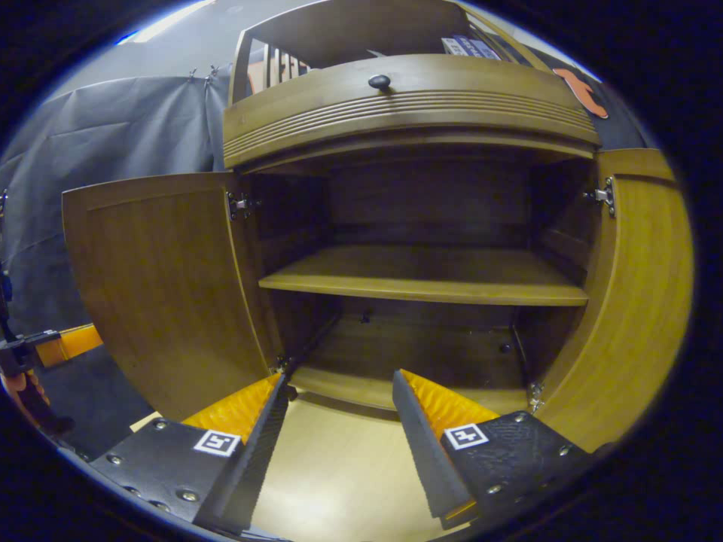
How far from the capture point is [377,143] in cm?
24.2

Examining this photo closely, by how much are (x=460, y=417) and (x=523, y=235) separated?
50.5 cm

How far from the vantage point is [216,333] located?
1.030ft

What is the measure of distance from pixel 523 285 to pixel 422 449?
0.273 metres

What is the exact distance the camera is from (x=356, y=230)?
580mm

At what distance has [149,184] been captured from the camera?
0.649 feet

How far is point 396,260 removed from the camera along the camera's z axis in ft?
1.374

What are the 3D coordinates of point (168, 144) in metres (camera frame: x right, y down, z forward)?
(-0.748, -0.593, 0.605)

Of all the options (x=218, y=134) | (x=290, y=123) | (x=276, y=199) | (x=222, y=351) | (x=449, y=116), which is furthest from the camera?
(x=218, y=134)

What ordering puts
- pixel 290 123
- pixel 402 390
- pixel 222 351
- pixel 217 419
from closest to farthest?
pixel 217 419 < pixel 402 390 < pixel 290 123 < pixel 222 351

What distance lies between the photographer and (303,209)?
0.498 meters

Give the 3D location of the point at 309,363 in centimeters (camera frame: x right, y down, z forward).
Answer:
(-11.0, 23.2, 49.0)

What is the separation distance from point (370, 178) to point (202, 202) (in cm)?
37.4

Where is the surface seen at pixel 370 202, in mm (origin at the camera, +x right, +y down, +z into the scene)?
(25, -183, 546)

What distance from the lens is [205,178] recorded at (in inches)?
10.76

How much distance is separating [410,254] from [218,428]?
0.430 metres

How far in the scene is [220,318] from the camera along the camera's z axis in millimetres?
321

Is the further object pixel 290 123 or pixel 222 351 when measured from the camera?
pixel 222 351

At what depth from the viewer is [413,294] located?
0.284m

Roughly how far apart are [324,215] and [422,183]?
250 mm

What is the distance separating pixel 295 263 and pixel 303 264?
26mm

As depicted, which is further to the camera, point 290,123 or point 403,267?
point 403,267

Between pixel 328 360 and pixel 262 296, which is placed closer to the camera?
pixel 262 296
